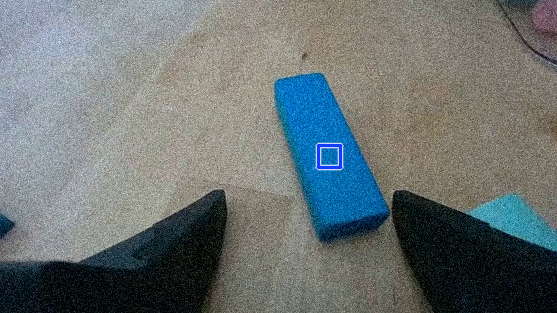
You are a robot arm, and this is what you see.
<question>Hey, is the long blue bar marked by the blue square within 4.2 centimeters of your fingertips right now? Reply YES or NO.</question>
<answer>YES.</answer>
